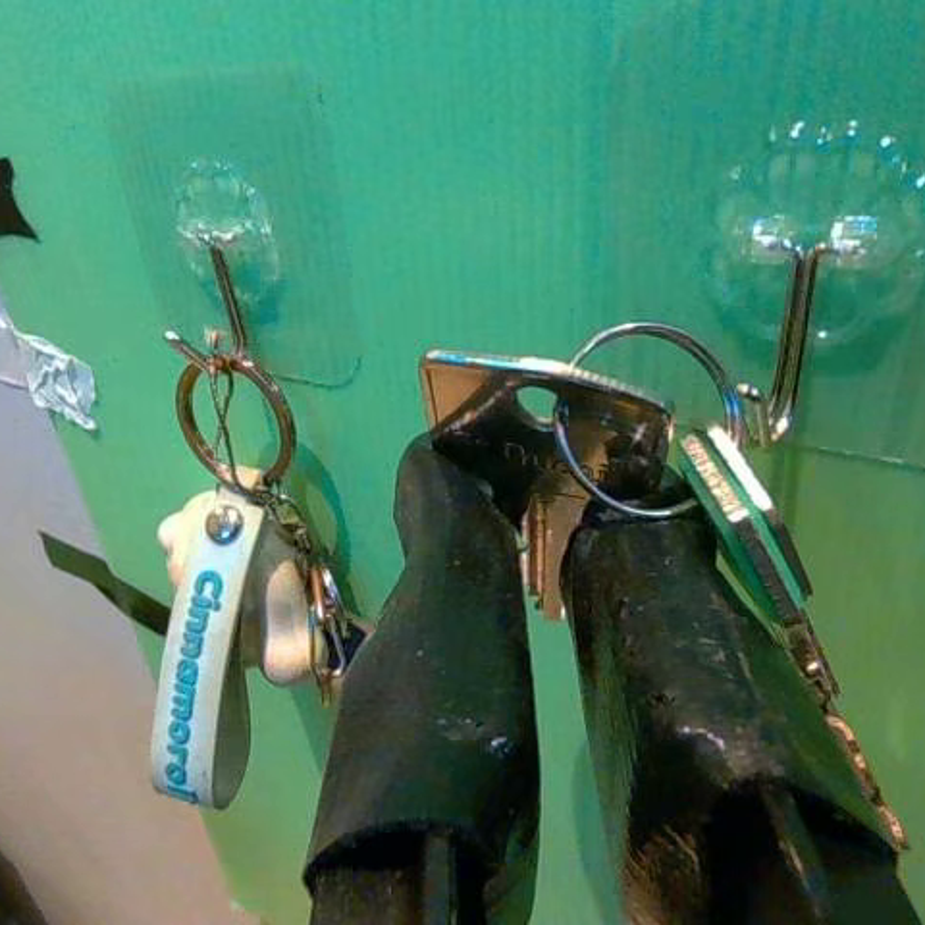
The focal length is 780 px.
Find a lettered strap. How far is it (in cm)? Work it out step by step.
Location: (199, 740)
Endpoints: (193, 801), (228, 491)
Size in pixels = sqrt((228 - 193)^2 + (801 - 491)^2) = 312 px
Actual size: about 6.3 cm
Distance = focal length * actual size / size in pixels = 780 * 6.3 / 312 = 15.8 cm
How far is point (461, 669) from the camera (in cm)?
6.3
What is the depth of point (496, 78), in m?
0.110
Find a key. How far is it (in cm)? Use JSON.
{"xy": [482, 428], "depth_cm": 9.6}
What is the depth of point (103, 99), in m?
0.151
